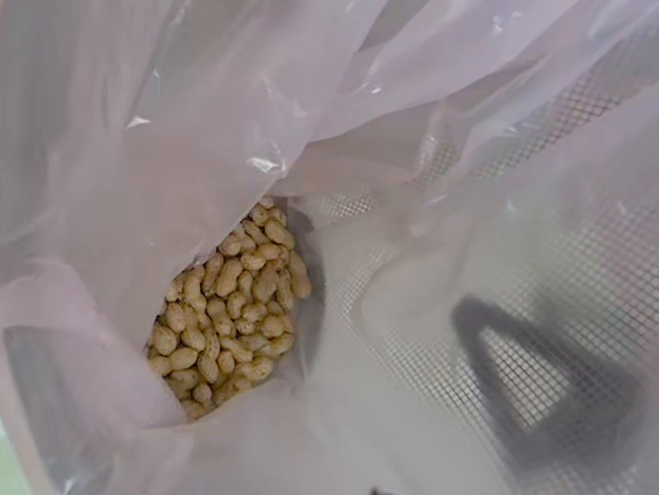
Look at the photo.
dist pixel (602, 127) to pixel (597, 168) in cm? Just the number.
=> 1.2
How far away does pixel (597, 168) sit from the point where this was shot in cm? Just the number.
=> 24.0
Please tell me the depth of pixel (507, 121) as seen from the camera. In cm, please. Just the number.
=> 25.5
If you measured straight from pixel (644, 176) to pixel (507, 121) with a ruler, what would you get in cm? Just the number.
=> 4.5
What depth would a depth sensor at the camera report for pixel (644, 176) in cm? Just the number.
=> 23.2
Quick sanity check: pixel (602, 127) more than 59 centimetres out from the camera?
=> No.
